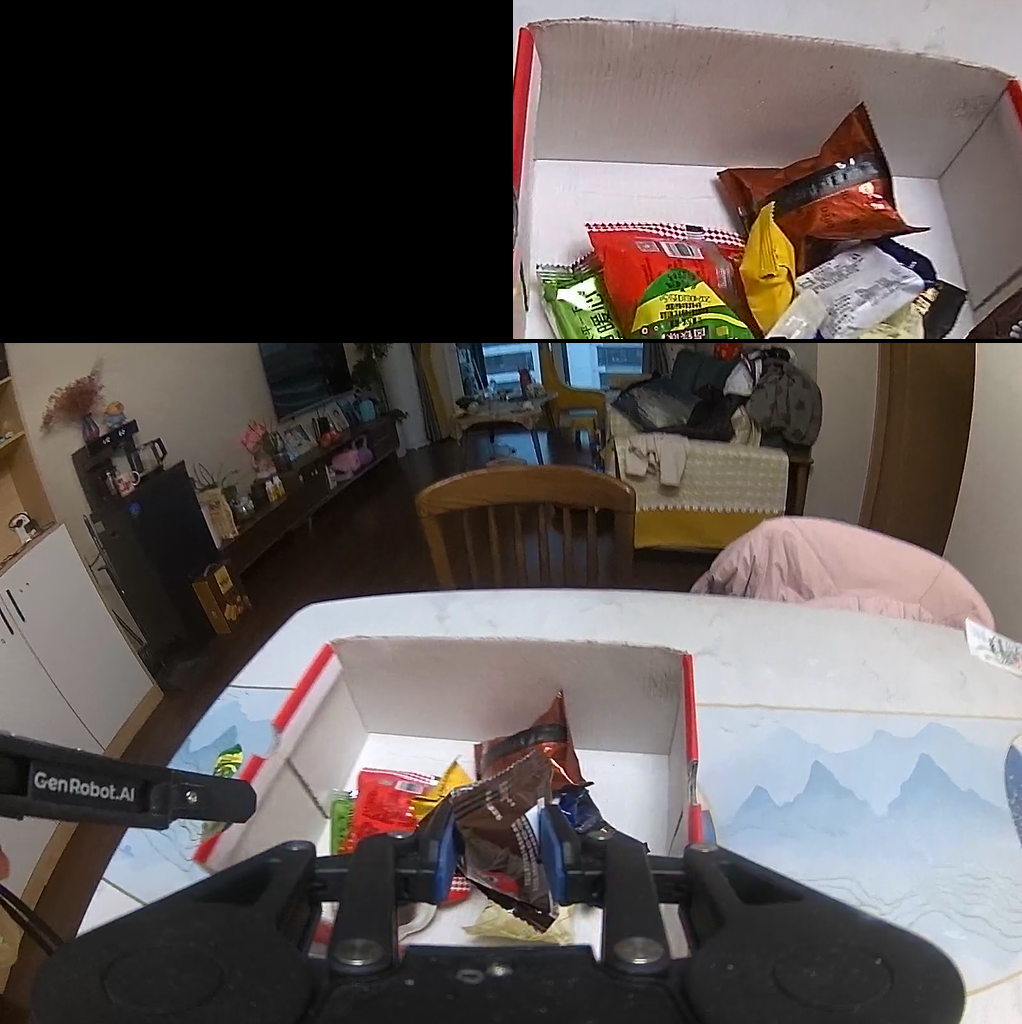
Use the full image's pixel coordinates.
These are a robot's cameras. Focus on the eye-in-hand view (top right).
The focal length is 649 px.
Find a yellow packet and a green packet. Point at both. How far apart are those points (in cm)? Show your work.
Yellow packet: pixel (768, 269), depth: about 30.0 cm
Green packet: pixel (580, 316), depth: about 31.6 cm
Difference across the image: about 9.4 cm
Depth difference = 31.6 - 30.0 = 1.6 cm
Distance = sqrt(difference across the image^2 + depth difference^2) = sqrt(9.4^2 + 1.6^2) = 9.5 cm
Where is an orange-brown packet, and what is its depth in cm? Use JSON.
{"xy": [828, 187], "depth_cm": 34.1}
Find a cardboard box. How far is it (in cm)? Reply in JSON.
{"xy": [768, 74], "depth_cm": 34.3}
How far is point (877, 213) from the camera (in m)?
0.338
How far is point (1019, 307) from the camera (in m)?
0.194
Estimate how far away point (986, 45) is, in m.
0.539
